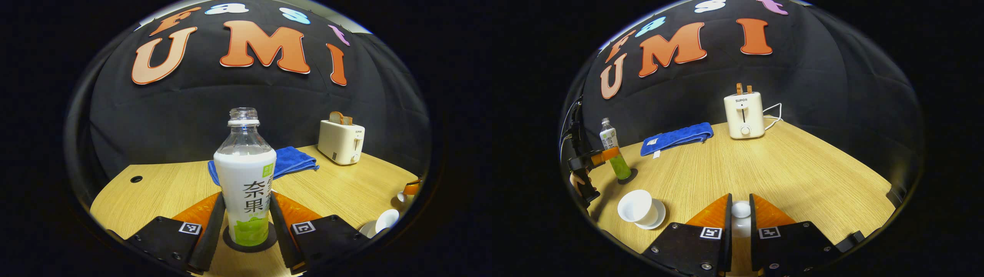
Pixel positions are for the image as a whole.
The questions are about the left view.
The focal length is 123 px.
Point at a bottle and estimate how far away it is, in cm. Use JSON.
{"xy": [246, 184], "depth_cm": 9.1}
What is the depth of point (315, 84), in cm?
43.1
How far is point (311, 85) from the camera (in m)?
0.431
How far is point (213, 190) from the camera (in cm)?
28.9
